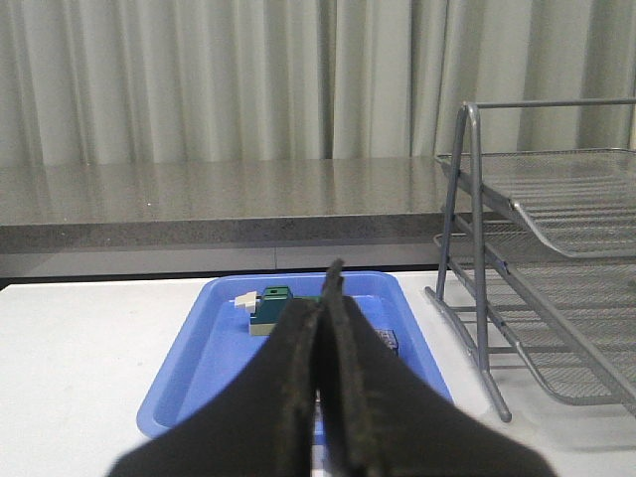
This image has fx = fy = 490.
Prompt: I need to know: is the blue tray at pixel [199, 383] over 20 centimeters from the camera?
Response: Yes.

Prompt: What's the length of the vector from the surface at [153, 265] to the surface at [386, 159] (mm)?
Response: 664 millimeters.

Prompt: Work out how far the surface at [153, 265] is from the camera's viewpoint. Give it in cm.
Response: 74.4 centimeters.

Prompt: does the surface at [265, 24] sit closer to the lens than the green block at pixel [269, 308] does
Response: No.

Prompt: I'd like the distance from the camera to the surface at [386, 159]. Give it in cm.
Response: 121.3 centimeters.

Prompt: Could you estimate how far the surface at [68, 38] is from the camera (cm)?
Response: 121.4 centimeters.

